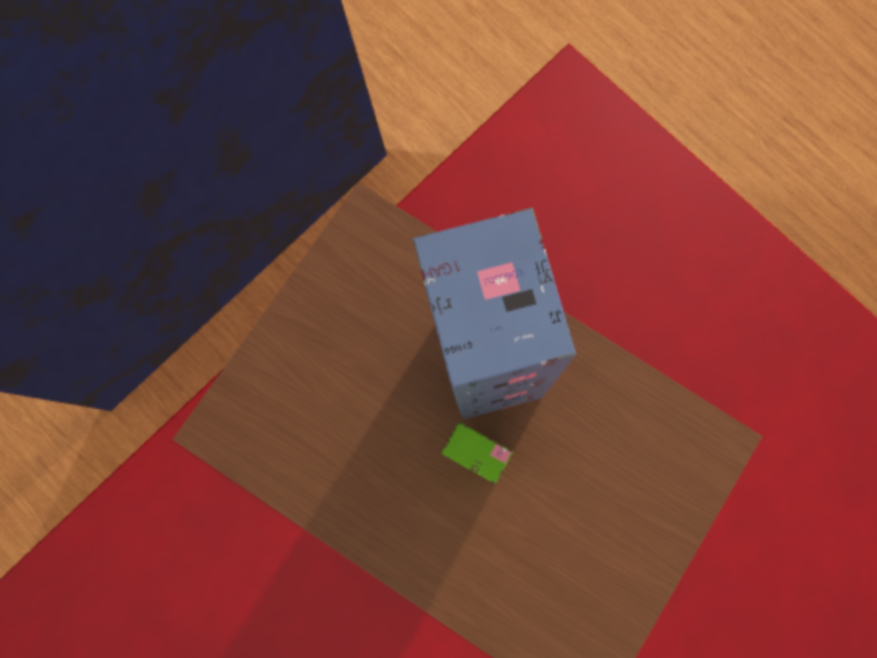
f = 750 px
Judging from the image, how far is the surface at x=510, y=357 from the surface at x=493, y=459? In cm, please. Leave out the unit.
11.4
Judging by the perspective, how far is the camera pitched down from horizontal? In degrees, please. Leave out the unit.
78
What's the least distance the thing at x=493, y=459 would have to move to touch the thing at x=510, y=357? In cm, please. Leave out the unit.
0.7
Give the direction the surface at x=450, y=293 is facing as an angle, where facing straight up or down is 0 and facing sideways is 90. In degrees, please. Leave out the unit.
0
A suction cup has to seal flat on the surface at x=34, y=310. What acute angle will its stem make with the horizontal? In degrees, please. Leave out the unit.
0
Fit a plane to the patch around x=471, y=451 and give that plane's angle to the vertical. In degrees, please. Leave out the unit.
90
